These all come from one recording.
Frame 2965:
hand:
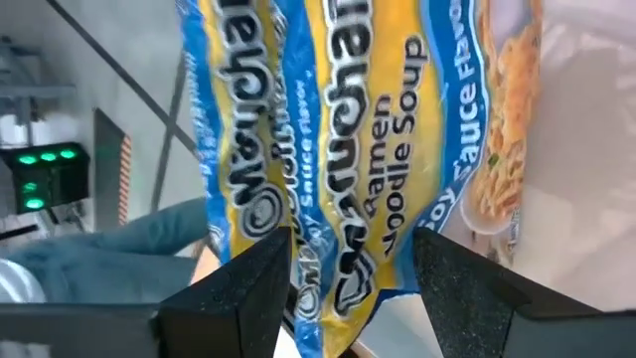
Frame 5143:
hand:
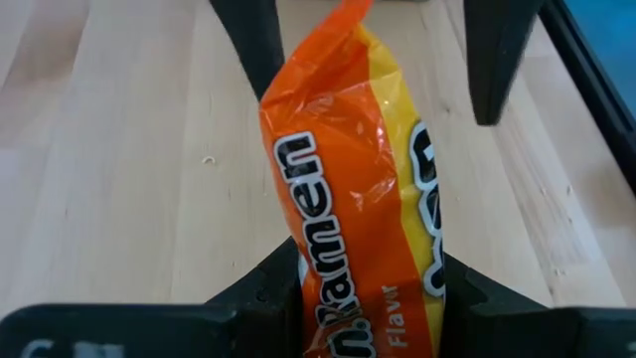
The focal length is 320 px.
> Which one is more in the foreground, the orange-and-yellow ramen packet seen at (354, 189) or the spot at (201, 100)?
the orange-and-yellow ramen packet seen at (354, 189)
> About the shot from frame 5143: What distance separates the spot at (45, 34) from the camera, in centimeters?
around 27cm
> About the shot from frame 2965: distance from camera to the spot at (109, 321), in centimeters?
around 4cm
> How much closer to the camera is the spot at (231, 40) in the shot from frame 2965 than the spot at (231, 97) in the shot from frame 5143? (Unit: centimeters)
17cm
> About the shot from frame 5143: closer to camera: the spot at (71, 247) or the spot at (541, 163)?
the spot at (71, 247)
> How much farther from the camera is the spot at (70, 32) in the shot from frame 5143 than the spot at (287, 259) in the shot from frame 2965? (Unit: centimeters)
18cm
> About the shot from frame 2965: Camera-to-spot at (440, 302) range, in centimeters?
around 8cm
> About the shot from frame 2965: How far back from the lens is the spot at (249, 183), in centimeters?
around 10cm
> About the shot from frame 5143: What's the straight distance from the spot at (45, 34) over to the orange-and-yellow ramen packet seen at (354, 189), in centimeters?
around 35cm
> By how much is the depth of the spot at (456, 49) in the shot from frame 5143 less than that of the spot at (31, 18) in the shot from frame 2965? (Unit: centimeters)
217cm
